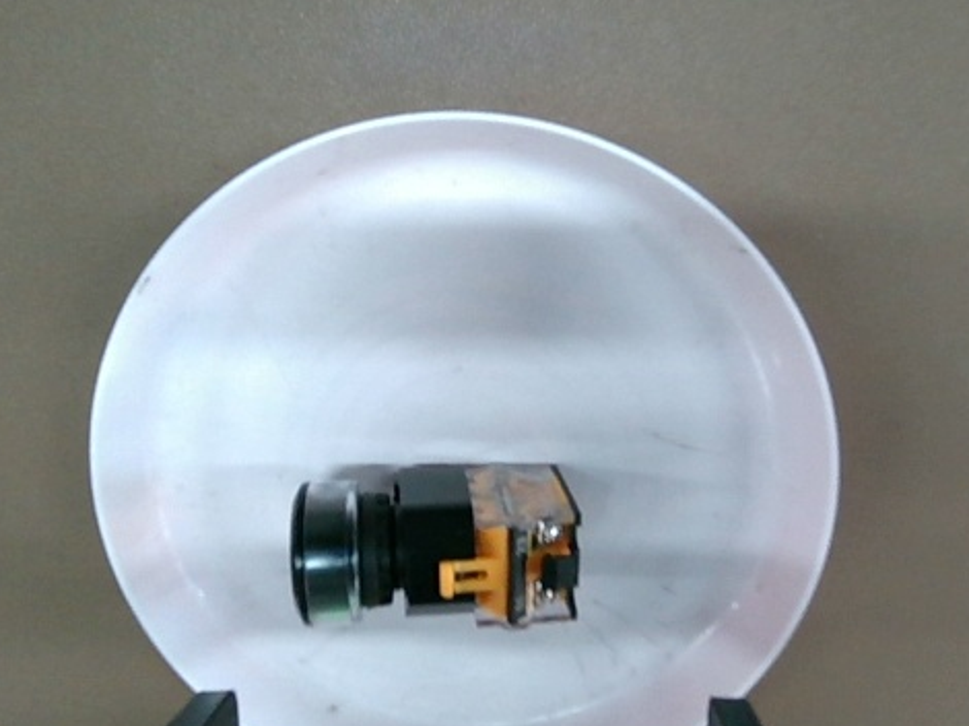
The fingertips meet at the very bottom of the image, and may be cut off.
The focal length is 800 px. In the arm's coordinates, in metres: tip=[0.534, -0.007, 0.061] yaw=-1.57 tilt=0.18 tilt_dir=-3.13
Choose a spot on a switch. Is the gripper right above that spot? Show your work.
Switch: at (436, 547)
Where the gripper would land: (487, 629)
Gap right in the picture: about -0.011 m
Gap up in the picture: about 0.024 m
Picture right, in the arm's axes = (cos(yaw), sin(yaw)) = (cos(-1.57), sin(-1.57)) = (0.001, -1.000)
Picture up, in the arm's axes = (-sin(yaw), cos(yaw)) = (1.000, 0.001)
Move = gap right * picture right + gap up * picture up = -0.011 * (0.001, -1.000) + 0.024 * (1.000, 0.001) = (0.024, 0.011) m
Target = tip + move = (0.534, -0.007) + (0.024, 0.011) = (0.558, 0.004) m
Distance to move = sqrt(0.024^2 + 0.011^2) = 0.026 m
Lined up (within 0.02 m)? 0.026 >= 0.02, so no
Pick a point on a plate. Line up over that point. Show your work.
Plate: at (464, 236)
Where the gripper would land: (487, 629)
Gap right in the picture: about -0.004 m
Gap up in the picture: about 0.093 m
Picture right, in the arm's axes = (cos(yaw), sin(yaw)) = (cos(-1.57), sin(-1.57)) = (0.001, -1.000)
Picture up, in the arm's axes = (-sin(yaw), cos(yaw)) = (1.000, 0.001)
Move = gap right * picture right + gap up * picture up = -0.004 * (0.001, -1.000) + 0.093 * (1.000, 0.001) = (0.093, 0.004) m
Target = tip + move = (0.534, -0.007) + (0.093, 0.004) = (0.627, -0.003) m
Distance to move = sqrt(0.093^2 + 0.004^2) = 0.093 m
Lined up before the move (within 0.02 m)? 0.093 >= 0.02, so no
